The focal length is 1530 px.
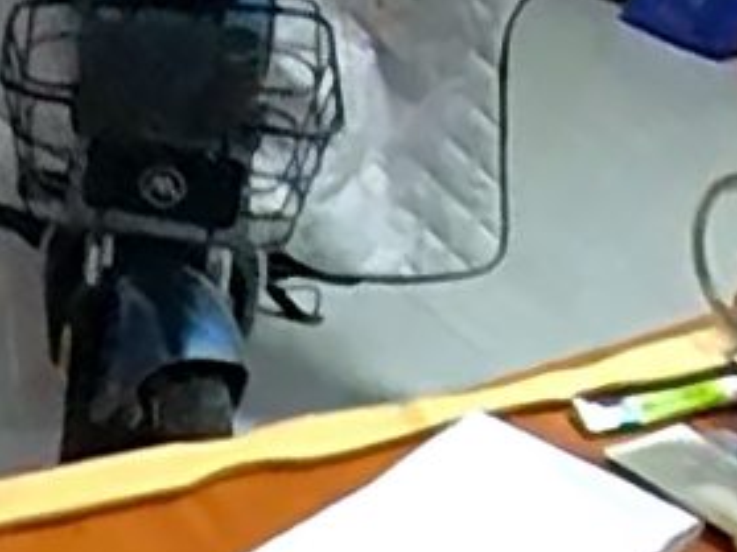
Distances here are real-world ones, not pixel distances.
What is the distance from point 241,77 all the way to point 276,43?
0.052m

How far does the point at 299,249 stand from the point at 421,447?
119.2cm

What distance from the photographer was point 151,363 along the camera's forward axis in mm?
1512

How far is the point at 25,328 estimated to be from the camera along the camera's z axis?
2279 millimetres

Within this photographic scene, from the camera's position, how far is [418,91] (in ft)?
6.022

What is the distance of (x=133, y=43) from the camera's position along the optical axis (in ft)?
5.104

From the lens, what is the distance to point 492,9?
1.783 m

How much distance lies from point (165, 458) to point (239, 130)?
0.702m

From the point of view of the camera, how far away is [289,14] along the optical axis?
1514 mm

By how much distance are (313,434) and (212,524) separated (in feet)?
0.270

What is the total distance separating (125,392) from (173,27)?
1.218ft

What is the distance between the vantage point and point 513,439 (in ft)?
2.592

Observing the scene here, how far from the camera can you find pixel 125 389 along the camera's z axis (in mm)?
1523

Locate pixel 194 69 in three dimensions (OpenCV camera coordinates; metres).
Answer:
(-0.173, -0.204, 1.520)

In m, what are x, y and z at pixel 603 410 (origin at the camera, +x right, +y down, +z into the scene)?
(0.127, 0.073, 0.845)

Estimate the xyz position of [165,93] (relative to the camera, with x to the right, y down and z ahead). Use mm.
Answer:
(-201, -180, 1512)

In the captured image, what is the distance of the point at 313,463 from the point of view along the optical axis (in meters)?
0.782
